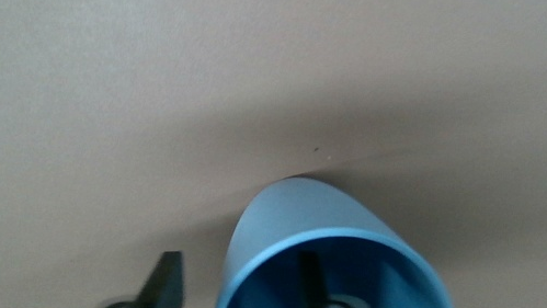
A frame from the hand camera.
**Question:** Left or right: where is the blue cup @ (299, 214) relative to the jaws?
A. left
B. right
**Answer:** B

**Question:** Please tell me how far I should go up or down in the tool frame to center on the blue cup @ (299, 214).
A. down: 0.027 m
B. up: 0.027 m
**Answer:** B

